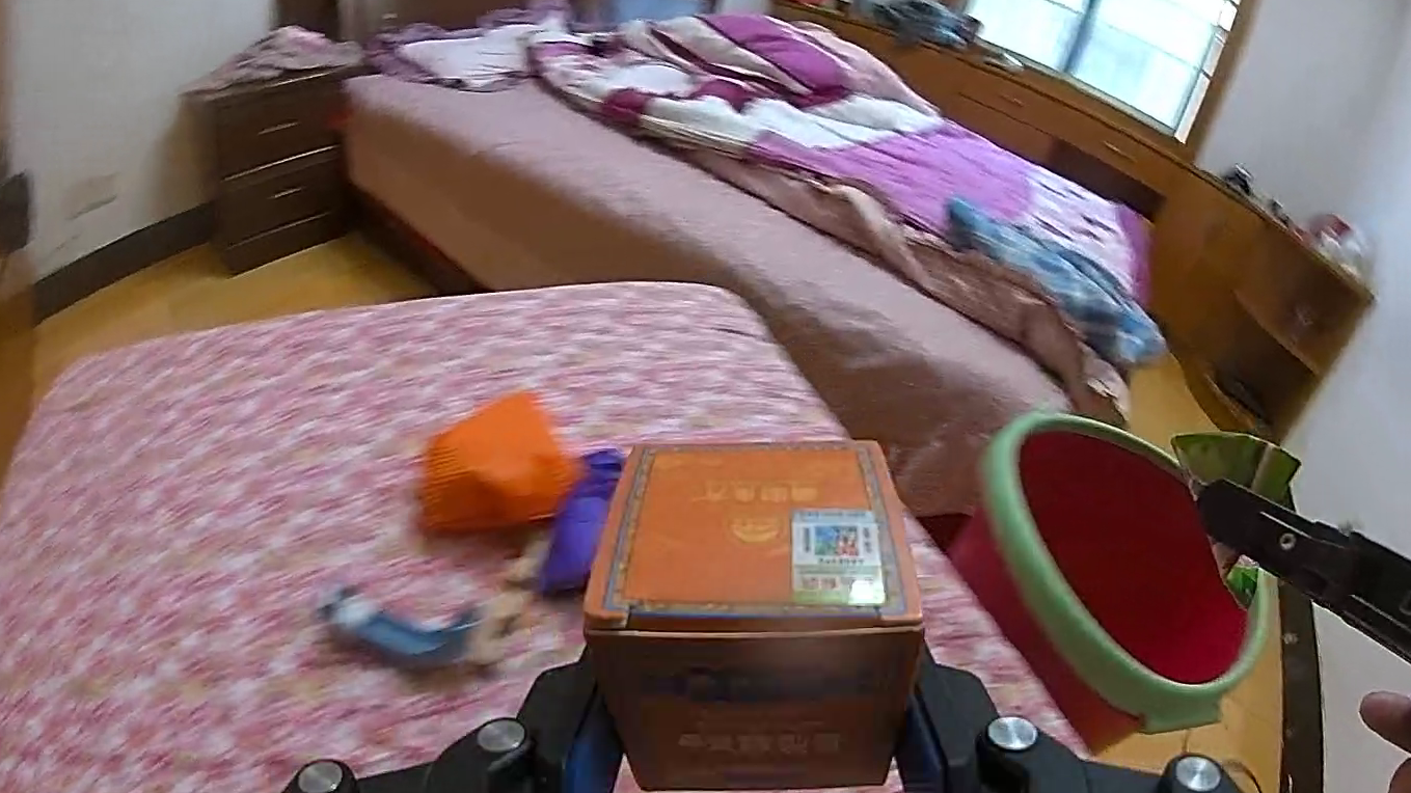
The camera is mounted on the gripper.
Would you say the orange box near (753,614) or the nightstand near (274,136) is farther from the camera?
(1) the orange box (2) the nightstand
2
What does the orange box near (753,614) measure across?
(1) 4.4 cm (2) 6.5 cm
1
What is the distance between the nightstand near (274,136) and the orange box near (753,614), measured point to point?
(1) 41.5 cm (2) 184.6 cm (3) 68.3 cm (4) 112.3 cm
2
